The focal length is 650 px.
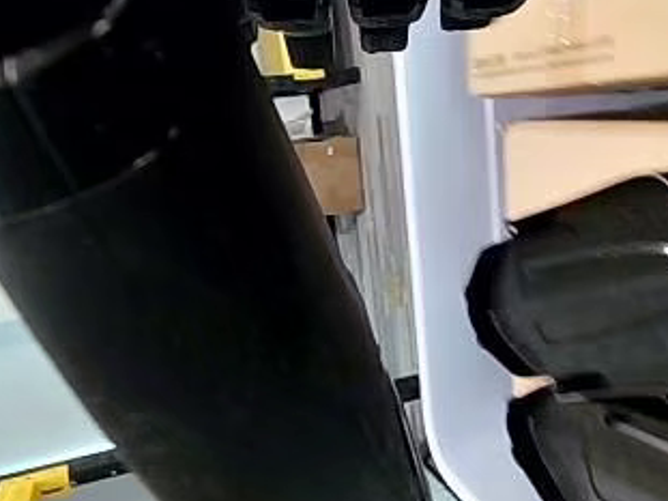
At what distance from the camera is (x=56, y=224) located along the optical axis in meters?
0.060

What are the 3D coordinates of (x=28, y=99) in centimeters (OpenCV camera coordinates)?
(-2.6, -1.3, 5.4)

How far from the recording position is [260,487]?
0.272 feet

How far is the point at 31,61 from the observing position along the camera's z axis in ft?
0.172

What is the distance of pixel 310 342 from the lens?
0.256ft

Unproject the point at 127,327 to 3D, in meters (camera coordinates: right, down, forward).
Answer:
(-0.021, 0.008, 0.067)

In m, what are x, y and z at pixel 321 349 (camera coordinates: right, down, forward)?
(-0.002, 0.012, 0.080)

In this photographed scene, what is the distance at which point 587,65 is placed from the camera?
44.0 centimetres

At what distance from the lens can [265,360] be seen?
0.244 feet

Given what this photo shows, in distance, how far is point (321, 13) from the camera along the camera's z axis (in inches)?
4.29

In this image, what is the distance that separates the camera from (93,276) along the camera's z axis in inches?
2.48

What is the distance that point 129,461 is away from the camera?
81 mm

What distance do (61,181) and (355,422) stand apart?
5.0cm
